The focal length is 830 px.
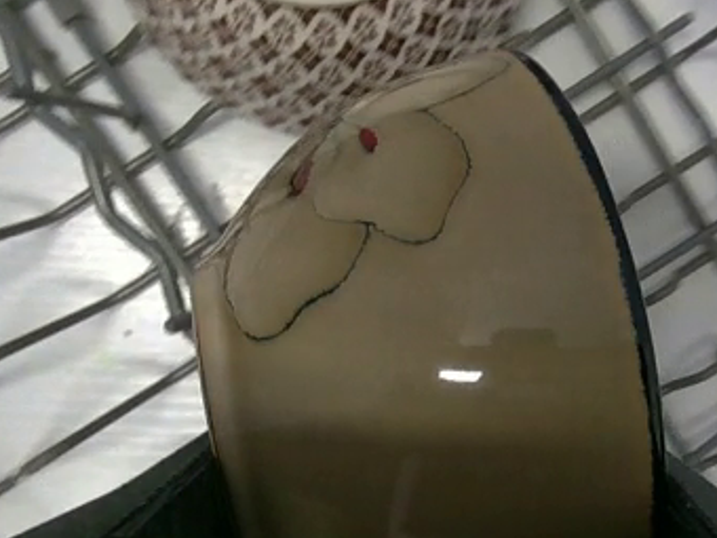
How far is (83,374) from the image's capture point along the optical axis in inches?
10.39

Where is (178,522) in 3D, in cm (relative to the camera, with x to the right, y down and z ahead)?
(-2.3, 3.3, 10.8)

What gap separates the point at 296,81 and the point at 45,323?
11.1 centimetres

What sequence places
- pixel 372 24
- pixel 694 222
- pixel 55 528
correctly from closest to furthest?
pixel 55 528
pixel 372 24
pixel 694 222

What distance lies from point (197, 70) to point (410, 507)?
0.515 feet

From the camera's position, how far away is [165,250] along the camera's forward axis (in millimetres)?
261

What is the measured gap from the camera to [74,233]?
264mm

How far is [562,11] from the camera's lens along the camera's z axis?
258mm

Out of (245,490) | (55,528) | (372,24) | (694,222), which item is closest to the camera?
(55,528)

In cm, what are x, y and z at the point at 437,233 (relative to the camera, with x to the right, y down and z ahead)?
(1.1, -0.5, 11.0)

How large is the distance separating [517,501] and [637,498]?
1.6 cm

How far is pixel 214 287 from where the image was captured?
12.7 centimetres

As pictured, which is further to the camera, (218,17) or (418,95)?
(218,17)

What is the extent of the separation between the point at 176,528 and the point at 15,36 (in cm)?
19.5

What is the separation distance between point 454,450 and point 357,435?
0.044 ft

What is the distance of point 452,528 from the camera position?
0.107m

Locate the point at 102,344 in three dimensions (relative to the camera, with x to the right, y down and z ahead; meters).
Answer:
(-0.077, 0.024, 0.264)

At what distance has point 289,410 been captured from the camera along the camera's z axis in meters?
0.114

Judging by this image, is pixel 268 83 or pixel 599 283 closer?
pixel 599 283

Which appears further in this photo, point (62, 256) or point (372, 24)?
point (62, 256)

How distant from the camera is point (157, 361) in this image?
0.864 ft

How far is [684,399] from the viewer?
0.844 ft

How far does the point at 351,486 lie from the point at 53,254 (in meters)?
0.180
